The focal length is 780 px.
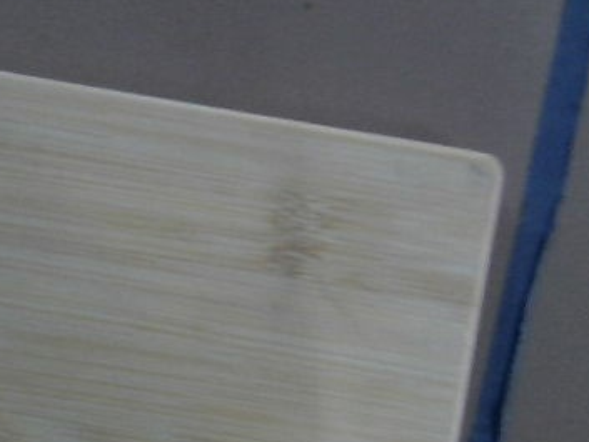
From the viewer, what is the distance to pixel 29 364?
166mm

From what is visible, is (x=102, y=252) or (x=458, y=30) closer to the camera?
(x=102, y=252)

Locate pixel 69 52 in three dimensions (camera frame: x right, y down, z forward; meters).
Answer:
(-0.053, -0.039, 0.182)

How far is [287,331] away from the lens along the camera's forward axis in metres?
0.173

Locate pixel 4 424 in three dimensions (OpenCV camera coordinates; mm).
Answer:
(-64, 45, 164)

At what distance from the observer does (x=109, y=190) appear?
0.173 metres

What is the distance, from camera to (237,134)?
178mm

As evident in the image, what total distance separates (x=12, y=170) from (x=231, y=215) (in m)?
0.050

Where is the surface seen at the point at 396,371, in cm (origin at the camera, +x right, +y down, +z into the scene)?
(2.3, 3.4, 17.5)

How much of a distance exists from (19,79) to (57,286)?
0.048m

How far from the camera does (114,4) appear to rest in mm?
185

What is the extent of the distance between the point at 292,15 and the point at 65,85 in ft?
0.184

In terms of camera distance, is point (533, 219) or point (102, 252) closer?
point (102, 252)

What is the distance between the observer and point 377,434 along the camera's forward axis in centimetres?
17.3

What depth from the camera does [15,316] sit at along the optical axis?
167 mm

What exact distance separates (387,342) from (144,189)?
0.065 metres

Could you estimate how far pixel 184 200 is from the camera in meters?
0.175

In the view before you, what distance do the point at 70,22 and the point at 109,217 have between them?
0.048 m

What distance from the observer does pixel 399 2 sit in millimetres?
193
